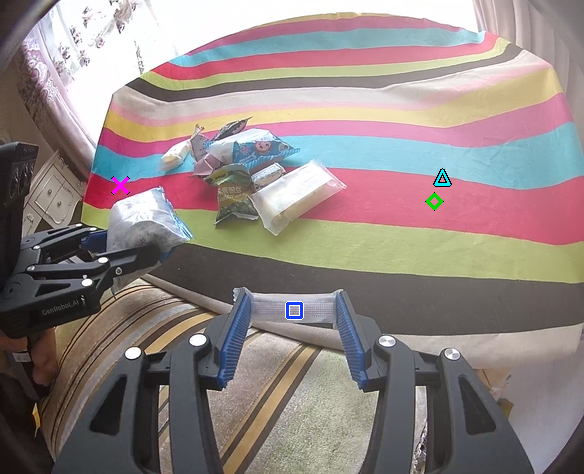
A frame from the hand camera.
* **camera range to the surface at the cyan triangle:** 185 mm
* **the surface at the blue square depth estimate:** 116 mm
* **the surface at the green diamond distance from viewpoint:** 174 mm
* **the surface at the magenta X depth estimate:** 354 mm
